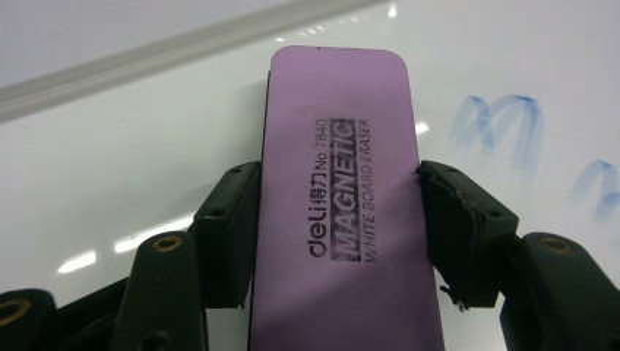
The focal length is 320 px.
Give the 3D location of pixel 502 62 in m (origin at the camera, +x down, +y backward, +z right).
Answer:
(-0.056, -0.155, 0.096)

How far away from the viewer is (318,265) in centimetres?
7.9

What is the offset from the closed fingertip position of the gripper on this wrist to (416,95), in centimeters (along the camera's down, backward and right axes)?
(-4.3, -3.3, 3.9)

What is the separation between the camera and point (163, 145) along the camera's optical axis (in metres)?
0.131

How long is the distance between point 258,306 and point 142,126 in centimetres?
9.7

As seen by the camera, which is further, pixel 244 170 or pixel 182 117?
pixel 182 117

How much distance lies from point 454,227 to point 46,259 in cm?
13.4

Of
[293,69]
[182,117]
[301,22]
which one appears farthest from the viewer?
[301,22]

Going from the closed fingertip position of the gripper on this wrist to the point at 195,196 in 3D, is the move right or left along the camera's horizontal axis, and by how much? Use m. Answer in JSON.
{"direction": "left", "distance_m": 0.055}

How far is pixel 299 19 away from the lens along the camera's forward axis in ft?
0.524

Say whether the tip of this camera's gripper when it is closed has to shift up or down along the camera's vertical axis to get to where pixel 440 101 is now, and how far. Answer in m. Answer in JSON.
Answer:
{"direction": "up", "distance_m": 0.040}

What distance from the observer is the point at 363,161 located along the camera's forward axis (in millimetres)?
90

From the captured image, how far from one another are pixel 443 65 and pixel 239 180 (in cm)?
12.2

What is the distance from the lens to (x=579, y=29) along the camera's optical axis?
0.545 ft

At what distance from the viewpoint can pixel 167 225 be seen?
4.65 inches

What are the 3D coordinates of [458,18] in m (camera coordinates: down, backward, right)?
(-0.083, -0.165, 0.079)

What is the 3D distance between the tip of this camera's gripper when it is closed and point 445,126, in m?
0.063

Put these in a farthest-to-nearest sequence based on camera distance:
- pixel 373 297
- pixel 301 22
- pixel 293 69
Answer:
1. pixel 301 22
2. pixel 293 69
3. pixel 373 297

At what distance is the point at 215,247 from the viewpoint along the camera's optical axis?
0.222 feet

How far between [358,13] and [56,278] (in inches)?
6.84

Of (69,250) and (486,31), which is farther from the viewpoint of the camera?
(486,31)

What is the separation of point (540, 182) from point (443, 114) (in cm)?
4.8

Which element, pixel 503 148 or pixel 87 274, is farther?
pixel 503 148

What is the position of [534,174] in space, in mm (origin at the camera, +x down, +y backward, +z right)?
(0, -132, 95)

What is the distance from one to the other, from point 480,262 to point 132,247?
112mm

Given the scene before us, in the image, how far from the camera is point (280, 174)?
0.088 metres

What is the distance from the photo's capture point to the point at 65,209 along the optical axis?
0.119 meters
